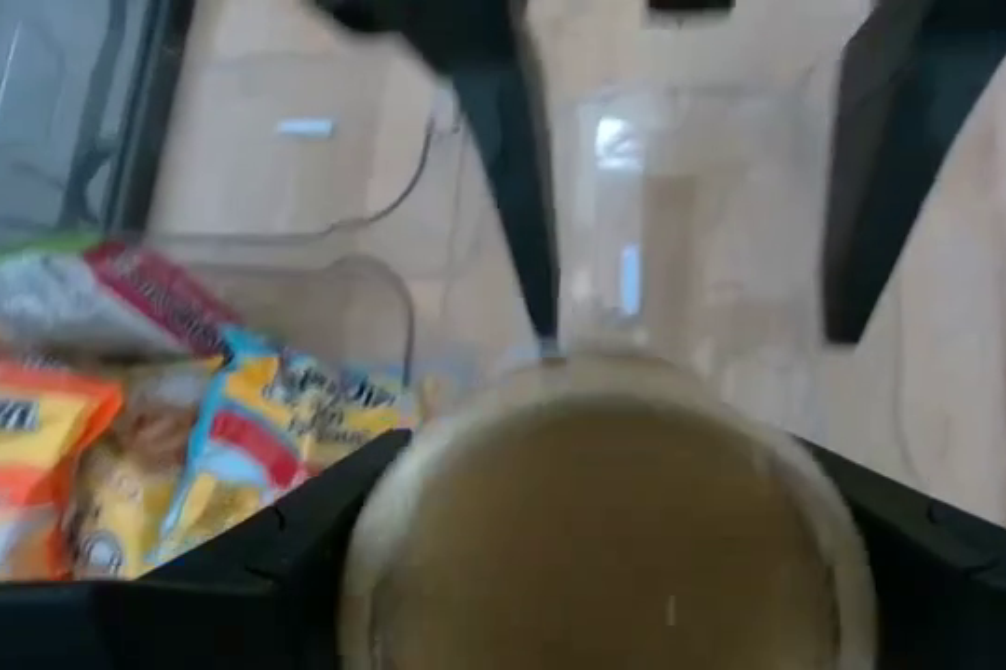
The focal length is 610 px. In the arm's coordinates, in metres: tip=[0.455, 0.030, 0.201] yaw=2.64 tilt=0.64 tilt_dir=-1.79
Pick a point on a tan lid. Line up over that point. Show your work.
Tan lid: pixel (606, 503)
Going straight down, the gripper lands at: (573, 446)
Offset right in the image ~ 0.008 m
Offset up in the image ~ -0.010 m
Image right, in the arm's axes = (cos(yaw), sin(yaw)) = (cos(2.64), sin(2.64)) = (-0.877, 0.481)
Image up, in the arm's axes = (-sin(yaw), cos(yaw)) = (-0.481, -0.877)
Move = offset right * image right + offset up * image up = 0.008 * (-0.877, 0.481) + (-0.010) * (-0.481, -0.877) = (-0.002, 0.013) m
New position = tip + move = (0.455, 0.030) + (-0.002, 0.013) = (0.453, 0.043) m
Length of the move = sqrt((-0.002)**2 + 0.013**2) = 0.013 m
Lined up before moving (within 0.02 m)? 0.013 < 0.02, so yes
